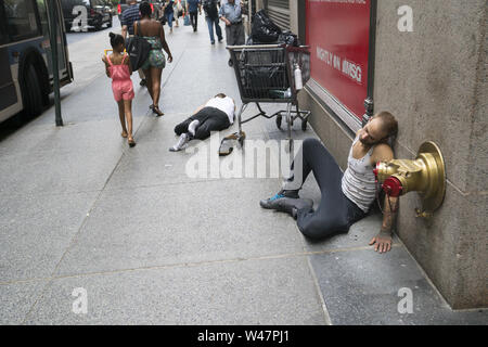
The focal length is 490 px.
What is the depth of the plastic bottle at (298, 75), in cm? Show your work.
Opposite edges: (296, 63), (299, 90)
Physical size ≈ 30.4 cm
Size in pixels = sqrt((299 - 296)^2 + (90 - 63)^2) = 27 px
Distance = focal length * physical size / size in pixels = 490 * 30.4 / 27 = 551.7 cm
